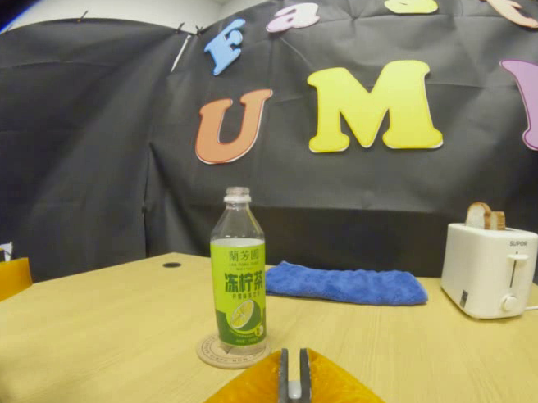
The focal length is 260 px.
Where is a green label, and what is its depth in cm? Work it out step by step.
Position in the image: (239, 290)
Edge pixels: (214, 295), (265, 294)
Size in the image = √((265 − 214)² + (295 − 294)²) = 51 px
Physical size ≈ 5.2 cm
Depth = focal length × physical size ÷ size in the image = 260 × 5.2 ÷ 51 = 26.5 cm
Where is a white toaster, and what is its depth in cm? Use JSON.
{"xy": [490, 255], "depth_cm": 31.6}
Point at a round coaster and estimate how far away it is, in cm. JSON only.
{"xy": [214, 351], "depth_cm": 26.1}
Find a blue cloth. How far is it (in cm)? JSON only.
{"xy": [385, 288], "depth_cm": 48.1}
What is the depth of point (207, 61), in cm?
86.0
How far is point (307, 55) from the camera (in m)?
0.669
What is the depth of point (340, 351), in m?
0.282
